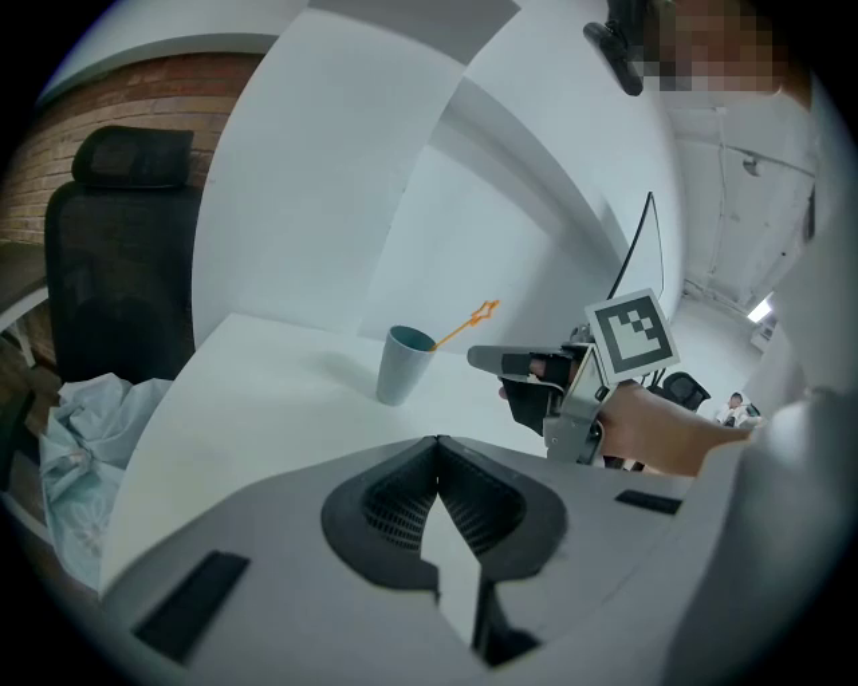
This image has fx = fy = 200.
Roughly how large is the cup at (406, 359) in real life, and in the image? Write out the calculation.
True size ≈ 13.1 cm
Opposite edges: (395, 405), (414, 328)
Size in pixels = √((414 − 395)² + (405 − 328)²) = 79 px
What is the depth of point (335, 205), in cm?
32.7
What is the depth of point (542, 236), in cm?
74.0
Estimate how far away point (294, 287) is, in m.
0.371
